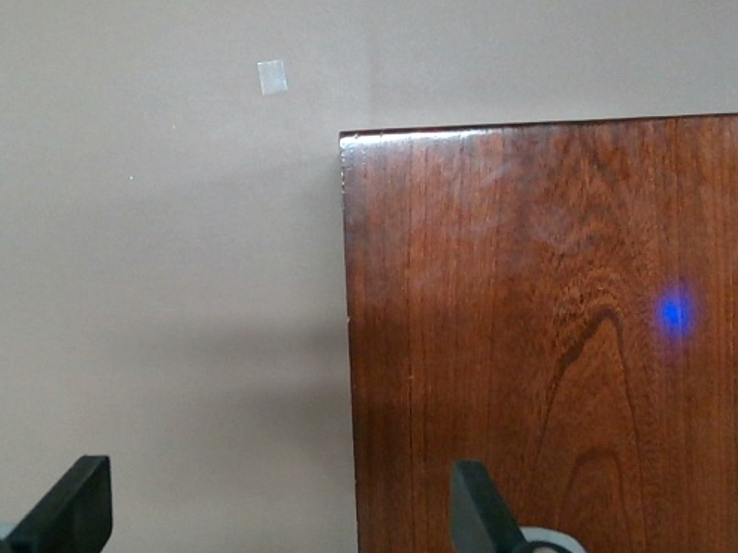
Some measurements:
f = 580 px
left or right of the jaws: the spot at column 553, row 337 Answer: right
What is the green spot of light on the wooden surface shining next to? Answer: The spot of light is blue, not green, and it shines on the wood to the right of an arched grain pattern.
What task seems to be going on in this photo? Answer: No clear task can be made out, as the gripper is just open in front of a wooden surface and a plain pale one.
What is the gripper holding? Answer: The gripper doesn't appear to be holding anything, as the space between its fingers is empty.
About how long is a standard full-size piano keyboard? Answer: A full-size 88-key piano keyboard is about 1.2 metres long.
